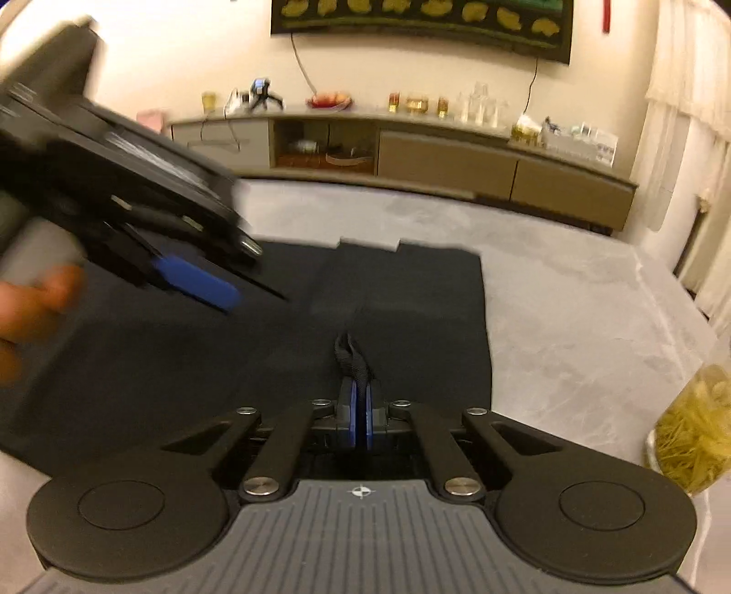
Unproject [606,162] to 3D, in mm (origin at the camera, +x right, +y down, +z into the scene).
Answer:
(1172, -701, 1247)

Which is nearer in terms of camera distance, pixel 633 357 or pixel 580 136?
pixel 633 357

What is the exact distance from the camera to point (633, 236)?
1207mm

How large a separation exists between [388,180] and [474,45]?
31.90 inches

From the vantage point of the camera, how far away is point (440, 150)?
1.253 meters

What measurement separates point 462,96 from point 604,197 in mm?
768

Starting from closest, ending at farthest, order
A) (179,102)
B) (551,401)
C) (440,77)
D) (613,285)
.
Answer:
(551,401) < (613,285) < (440,77) < (179,102)

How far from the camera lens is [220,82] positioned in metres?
1.512

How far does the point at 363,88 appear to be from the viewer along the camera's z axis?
1.447m

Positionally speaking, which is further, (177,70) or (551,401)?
(177,70)

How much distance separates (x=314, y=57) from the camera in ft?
4.497

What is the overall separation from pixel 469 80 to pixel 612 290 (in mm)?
1447

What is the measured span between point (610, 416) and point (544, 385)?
0.203 ft

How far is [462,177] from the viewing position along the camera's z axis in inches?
51.11

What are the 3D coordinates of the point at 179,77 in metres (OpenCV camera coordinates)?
(-1.133, -1.396, 1.505)

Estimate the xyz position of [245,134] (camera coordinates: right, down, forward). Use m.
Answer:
(-0.554, -0.799, 1.373)

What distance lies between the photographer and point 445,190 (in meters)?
1.354

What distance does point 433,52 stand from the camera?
4.121 feet

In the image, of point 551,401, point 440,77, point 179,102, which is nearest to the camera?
point 551,401

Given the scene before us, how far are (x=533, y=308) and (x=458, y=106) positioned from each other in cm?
148.6

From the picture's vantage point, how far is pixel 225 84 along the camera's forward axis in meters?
1.520

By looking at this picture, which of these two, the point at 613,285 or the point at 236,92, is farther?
the point at 236,92

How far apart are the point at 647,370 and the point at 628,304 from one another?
110 millimetres
